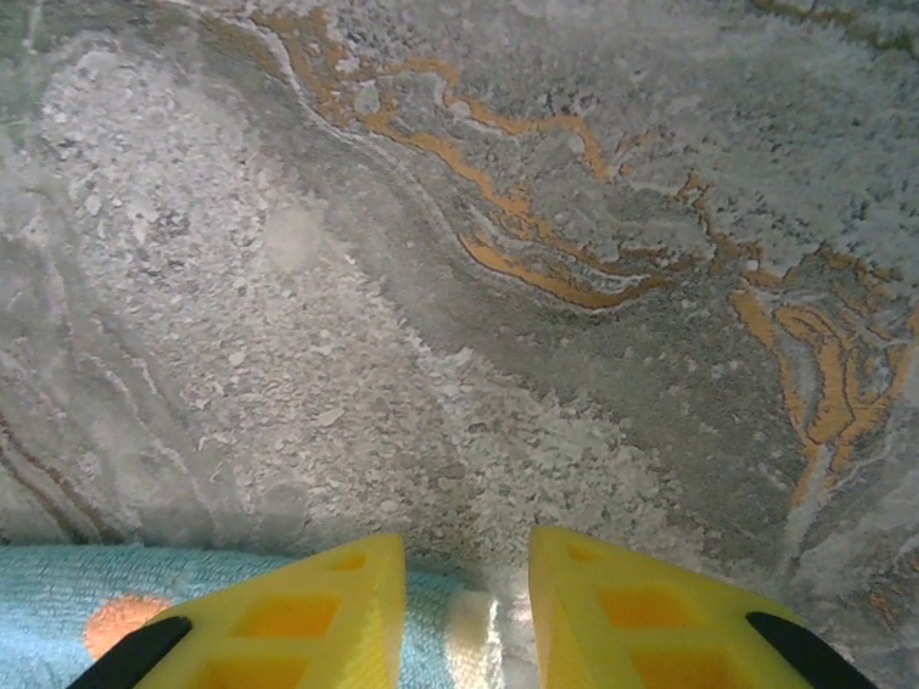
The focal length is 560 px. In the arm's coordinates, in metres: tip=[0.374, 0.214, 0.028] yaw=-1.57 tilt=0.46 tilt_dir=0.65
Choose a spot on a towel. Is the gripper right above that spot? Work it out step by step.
Towel: at (72, 599)
Spot straight below the gripper: (482, 533)
Gap right in the image: about -0.084 m
Gap up in the image: about -0.018 m
Image right, in the arm's axes = (cos(yaw), sin(yaw)) = (cos(-1.57), sin(-1.57)) = (0.001, -1.000)
Image up, in the arm's axes = (-sin(yaw), cos(yaw)) = (1.000, 0.001)
Move = gap right * image right + gap up * image up = -0.084 * (0.001, -1.000) + (-0.018) * (1.000, 0.001) = (-0.018, 0.084) m
Target = tip + move = (0.374, 0.214) + (-0.018, 0.084) = (0.356, 0.298) m
Length of the move = sqrt((-0.018)^2 + 0.084^2) = 0.086 m
Lined up (within 0.02 m)? 0.086 >= 0.02, so no
